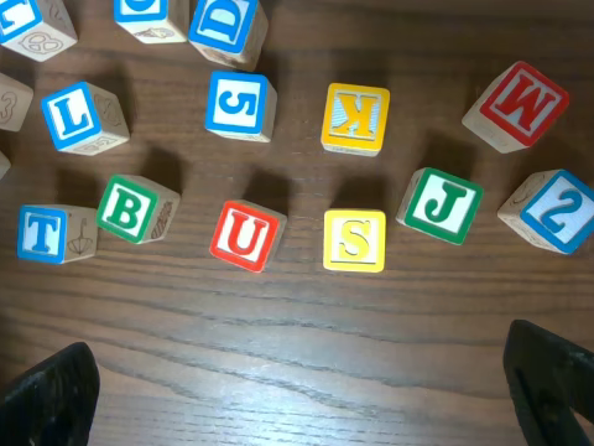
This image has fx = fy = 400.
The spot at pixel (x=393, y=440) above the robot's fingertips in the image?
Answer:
No.
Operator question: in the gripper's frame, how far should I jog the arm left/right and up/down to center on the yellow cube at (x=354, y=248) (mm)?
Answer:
Go 32 millimetres to the right and 24 millimetres down.
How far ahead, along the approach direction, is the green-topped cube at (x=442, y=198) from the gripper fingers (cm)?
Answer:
I'd say 10.7 centimetres.
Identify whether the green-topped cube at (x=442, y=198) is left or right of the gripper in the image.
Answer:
Confirmed: right.
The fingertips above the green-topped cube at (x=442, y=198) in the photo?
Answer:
No.
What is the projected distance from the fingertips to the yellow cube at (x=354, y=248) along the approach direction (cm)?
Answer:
About 10.4 centimetres along the axis.
